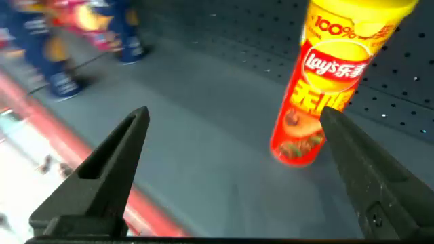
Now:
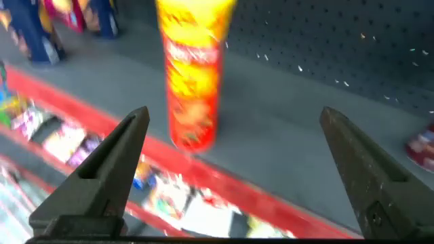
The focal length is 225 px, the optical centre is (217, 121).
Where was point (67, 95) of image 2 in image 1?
[70, 137]
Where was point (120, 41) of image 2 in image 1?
[146, 62]
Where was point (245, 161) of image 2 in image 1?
out of view
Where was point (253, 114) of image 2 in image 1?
[293, 183]
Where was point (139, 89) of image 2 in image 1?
[151, 131]
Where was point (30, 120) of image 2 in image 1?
hidden
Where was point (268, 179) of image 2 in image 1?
out of view
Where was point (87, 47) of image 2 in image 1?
[107, 69]
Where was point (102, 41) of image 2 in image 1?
[125, 62]
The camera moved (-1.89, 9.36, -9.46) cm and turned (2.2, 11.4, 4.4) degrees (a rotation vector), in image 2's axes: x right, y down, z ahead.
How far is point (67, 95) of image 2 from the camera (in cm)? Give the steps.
Match in image 1: (70, 137)
Lens distortion: small
Without the rotation = (70, 137) rotated by (-2.2, -11.4, -4.4) degrees = (-3, 165)
Disparity in x = -3 - 67 = -70 px
Pixels from centre = -3 - 217 = -220 px
Depth = (focal length × move right - pixels from centre × move ahead) / disparity = (225 × (-1.89) - (-220) × (-9.46)) / (-70) = (-425.25 - 2081.2) / (-70) = -2506.45 / (-70) = 35.8 cm
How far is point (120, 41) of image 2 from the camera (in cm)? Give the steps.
Match in image 1: (146, 62)
Lens distortion: small
Without the rotation = (146, 62) rotated by (-2.2, -11.4, -4.4) degrees = (89, 74)
Disparity in y = 74 - 41 = 33 px
Pixels from centre = 74 - 121 = -47 px
Depth = (focal length × move down - pixels from centre × move ahead) / disparity = (225 × 9.36 - (-47) × (-9.46)) / 33 = (2106 - 444.62) / 33 = 1661.38 / 33 = 50.3 cm
